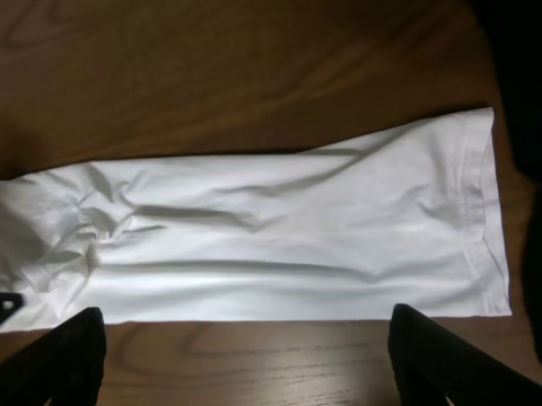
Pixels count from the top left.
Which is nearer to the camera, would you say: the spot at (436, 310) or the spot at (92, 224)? The spot at (436, 310) is in front.
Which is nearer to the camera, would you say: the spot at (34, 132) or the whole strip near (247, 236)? The whole strip near (247, 236) is in front.
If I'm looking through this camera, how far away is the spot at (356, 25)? Approximately 373 mm.
